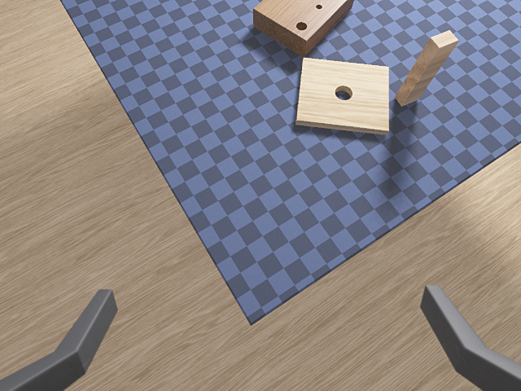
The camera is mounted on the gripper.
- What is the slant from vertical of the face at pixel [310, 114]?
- around 90 degrees
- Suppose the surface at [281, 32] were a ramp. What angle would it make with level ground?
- around 90 degrees
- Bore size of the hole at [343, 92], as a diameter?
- around 2 cm
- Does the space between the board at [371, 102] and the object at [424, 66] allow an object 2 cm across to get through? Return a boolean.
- false
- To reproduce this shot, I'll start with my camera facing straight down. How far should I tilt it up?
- around 21 degrees
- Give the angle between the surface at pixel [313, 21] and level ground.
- around 0 degrees
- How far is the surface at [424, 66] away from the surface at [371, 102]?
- around 7 cm
